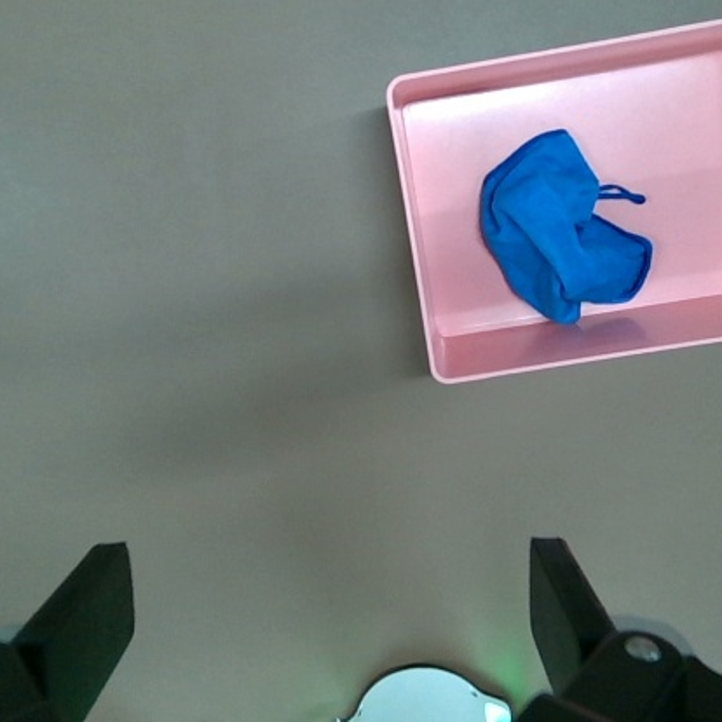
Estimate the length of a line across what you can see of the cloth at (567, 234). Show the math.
Actual span ≈ 16.6 cm
Endpoints: (492, 171), (635, 292)
Span in pixels = √((635 - 492)² + (292 - 171)²) = 187 px
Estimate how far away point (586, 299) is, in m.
0.587
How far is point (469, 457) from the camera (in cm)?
66.4
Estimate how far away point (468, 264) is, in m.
0.621
